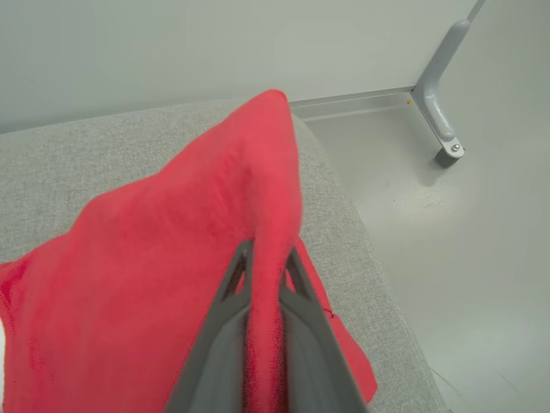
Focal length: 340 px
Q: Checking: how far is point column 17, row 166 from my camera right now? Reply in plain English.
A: Maybe 25.5 centimeters.
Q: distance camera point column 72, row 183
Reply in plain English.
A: I'd say 25.2 centimeters.
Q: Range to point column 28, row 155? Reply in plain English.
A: 26.0 centimeters or so.
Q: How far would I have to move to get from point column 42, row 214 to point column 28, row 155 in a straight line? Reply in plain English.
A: The distance is about 5.8 centimeters.
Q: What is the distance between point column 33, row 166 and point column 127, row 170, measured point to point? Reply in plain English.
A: Approximately 7.6 centimeters.
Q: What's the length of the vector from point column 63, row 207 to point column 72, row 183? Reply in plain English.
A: They're about 2.1 centimeters apart.
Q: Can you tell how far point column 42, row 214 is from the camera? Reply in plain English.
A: Around 23.8 centimeters.
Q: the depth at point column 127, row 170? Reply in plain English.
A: It's roughly 25.8 centimeters from the lens.
